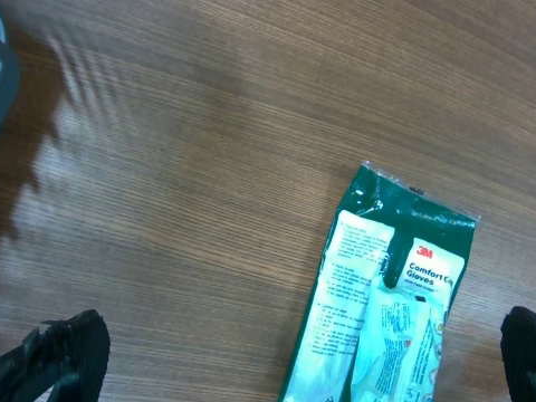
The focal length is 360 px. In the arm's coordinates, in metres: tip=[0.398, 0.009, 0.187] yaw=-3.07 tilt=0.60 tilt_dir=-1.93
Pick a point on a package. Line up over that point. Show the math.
Package: pixel (398, 236)
Spot straight below the gripper: (243, 263)
Offset right in the picture: about 0.130 m
Offset up in the picture: about 0.023 m
Picture right, in the arm's axes = (cos(yaw), sin(yaw)) = (cos(-3.07), sin(-3.07)) = (-0.997, -0.072)
Picture up, in the arm's axes = (-sin(yaw), cos(yaw)) = (0.072, -0.997)
Move = offset right * picture right + offset up * picture up = 0.130 * (-0.997, -0.072) + 0.023 * (0.072, -0.997) = (-0.128, -0.032) m
New position = tip + move = (0.398, 0.009) + (-0.128, -0.032) = (0.270, -0.023) m
Distance to move = sqrt((-0.128)^2 + (-0.032)^2) = 0.132 m
Lined up before moving (within 0.02 m)? 0.132 >= 0.02, so no
